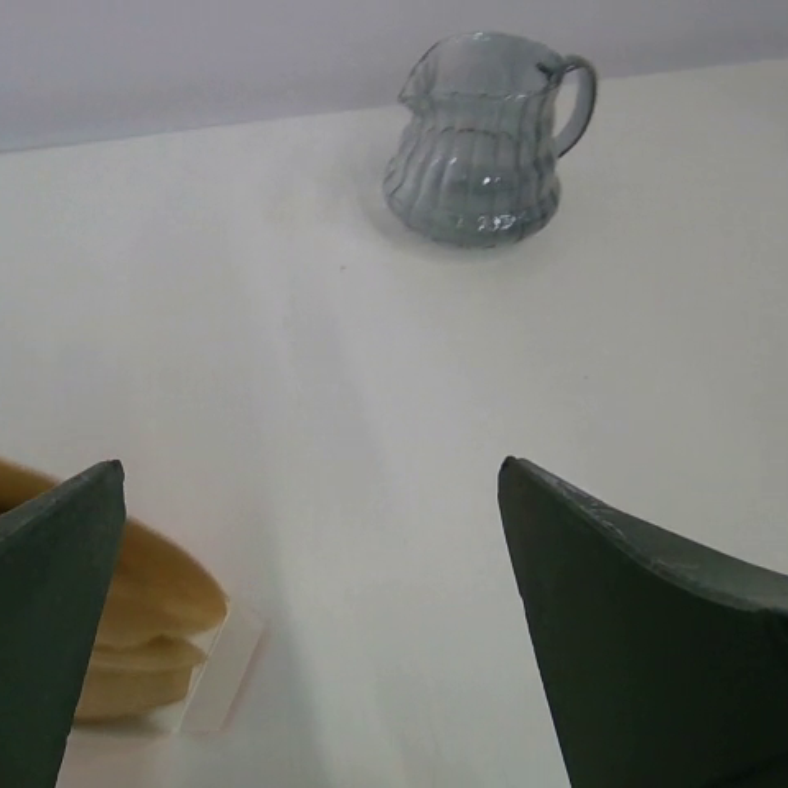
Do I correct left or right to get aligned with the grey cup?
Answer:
Right.
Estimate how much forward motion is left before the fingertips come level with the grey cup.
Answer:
Around 240 mm.
